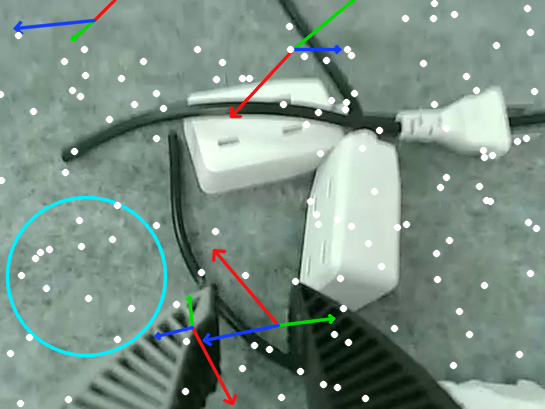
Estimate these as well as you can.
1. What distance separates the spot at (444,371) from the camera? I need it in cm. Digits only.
18.9
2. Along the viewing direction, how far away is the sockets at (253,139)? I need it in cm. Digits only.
18.4
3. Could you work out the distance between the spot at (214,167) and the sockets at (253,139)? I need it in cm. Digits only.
1.5
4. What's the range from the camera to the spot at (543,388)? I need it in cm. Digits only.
19.4
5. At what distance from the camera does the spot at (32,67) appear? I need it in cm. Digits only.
20.6
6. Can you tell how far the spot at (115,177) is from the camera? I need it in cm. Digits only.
19.2
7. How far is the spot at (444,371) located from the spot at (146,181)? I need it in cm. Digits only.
11.3
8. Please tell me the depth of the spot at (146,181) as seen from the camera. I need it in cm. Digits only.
19.2
